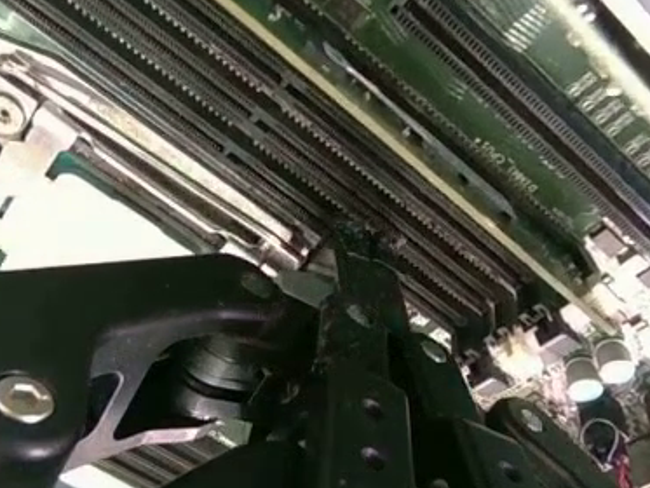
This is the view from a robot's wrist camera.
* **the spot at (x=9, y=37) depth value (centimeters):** 14.2
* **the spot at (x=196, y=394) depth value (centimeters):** 10.7
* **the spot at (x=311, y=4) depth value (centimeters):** 13.2
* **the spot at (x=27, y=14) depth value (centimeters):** 13.7
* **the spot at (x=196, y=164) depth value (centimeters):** 15.3
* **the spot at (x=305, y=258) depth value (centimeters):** 16.2
